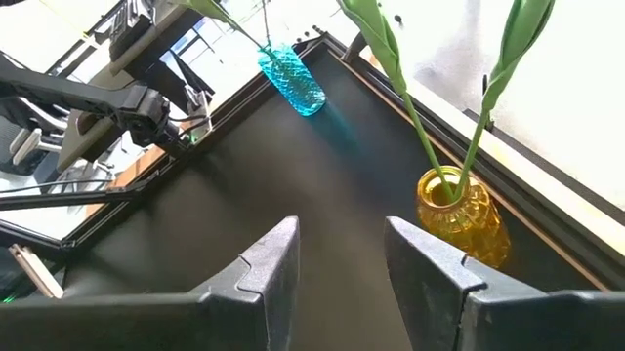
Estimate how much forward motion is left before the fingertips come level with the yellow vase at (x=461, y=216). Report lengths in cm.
10.3
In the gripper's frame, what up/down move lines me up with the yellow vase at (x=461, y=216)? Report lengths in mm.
50 down
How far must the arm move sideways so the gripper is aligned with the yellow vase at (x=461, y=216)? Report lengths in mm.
90 right
